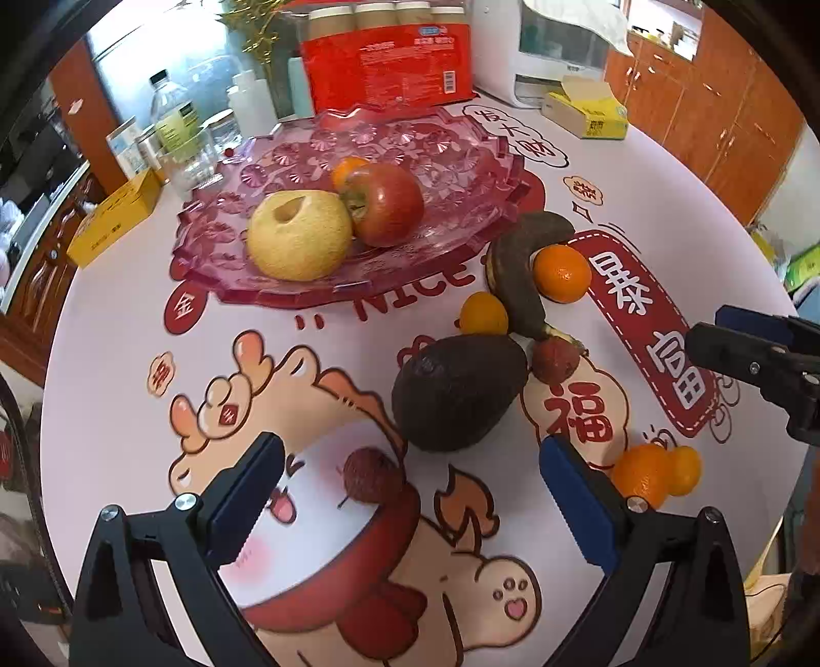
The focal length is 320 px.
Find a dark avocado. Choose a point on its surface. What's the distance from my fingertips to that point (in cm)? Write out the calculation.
Where the fingertips would meet: at (407, 430), depth ≈ 13.1 cm
Dark avocado: at (459, 385), depth ≈ 14.4 cm
Ahead = object depth − fingertip depth = 14.4 − 13.1 = 1.3 cm
Right of the fingertips ≈ 2.4 cm
Down from the fingertips ≈ -1.7 cm
Distance = √(ahead² + right² + down²) = √(1.3² + 2.4² + (-1.7)²) = 3.2 cm
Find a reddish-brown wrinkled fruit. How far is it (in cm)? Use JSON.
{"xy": [374, 480], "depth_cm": 14.6}
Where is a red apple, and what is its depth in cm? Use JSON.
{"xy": [383, 197], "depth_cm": 19.5}
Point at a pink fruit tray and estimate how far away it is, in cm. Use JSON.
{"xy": [468, 172], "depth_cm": 23.8}
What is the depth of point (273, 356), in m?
0.208
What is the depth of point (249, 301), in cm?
14.7
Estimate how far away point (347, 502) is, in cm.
16.4
